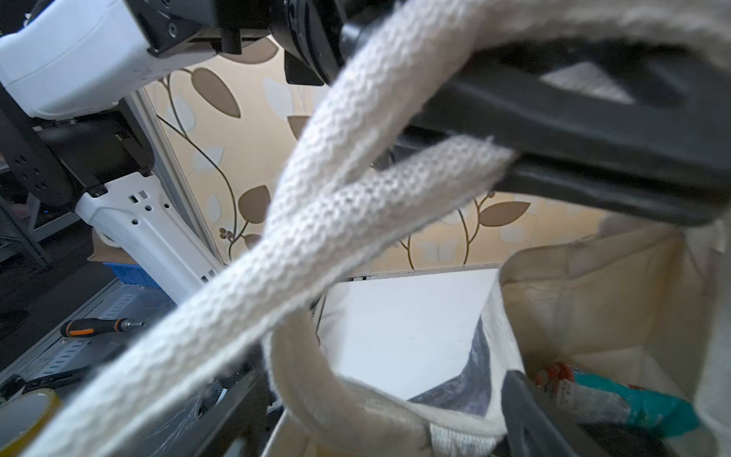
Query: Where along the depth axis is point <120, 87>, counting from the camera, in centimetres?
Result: ~21.0 centimetres
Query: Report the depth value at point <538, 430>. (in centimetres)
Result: ~7.1 centimetres
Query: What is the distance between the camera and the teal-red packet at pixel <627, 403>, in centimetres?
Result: ~22.2 centimetres
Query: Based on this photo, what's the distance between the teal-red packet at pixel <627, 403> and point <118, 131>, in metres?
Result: ~0.505 metres
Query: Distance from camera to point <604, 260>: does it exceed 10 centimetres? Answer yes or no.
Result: yes
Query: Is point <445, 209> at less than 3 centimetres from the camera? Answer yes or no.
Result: no
